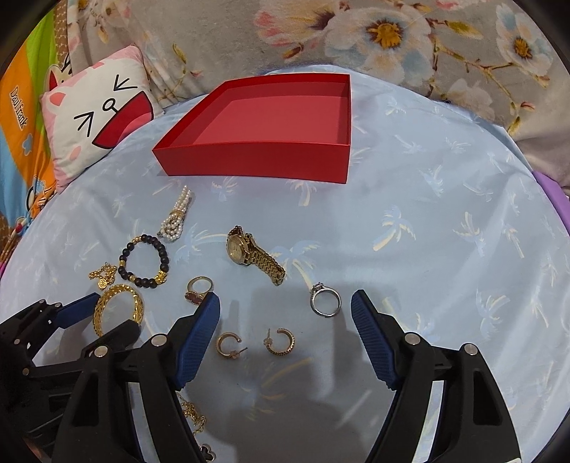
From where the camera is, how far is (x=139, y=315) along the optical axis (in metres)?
0.141

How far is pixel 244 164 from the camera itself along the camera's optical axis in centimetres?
22.6

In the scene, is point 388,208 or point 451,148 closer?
point 388,208

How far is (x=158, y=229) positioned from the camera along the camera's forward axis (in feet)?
0.663

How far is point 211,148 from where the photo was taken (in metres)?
0.214

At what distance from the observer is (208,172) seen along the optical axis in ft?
0.817

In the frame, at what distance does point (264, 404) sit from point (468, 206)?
27.1 cm

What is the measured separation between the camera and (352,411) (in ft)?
0.314

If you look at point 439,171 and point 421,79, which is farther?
point 421,79

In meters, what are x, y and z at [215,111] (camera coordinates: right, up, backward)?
(-0.131, 0.236, -0.344)

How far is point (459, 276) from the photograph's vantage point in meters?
0.139

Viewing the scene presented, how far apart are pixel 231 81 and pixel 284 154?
0.289 m

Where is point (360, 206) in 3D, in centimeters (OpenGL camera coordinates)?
(7.0, 3.1, -19.8)

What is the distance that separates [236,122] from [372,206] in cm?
26.4

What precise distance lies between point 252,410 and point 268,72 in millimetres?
559

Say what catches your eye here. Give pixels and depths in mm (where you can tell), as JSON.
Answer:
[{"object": "red-stone ring", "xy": [199, 290]}, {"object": "silver ring", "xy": [325, 302]}, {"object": "gold watch", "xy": [252, 252], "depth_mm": 163}]

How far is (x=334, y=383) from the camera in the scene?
0.356 ft

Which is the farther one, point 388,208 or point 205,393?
point 388,208
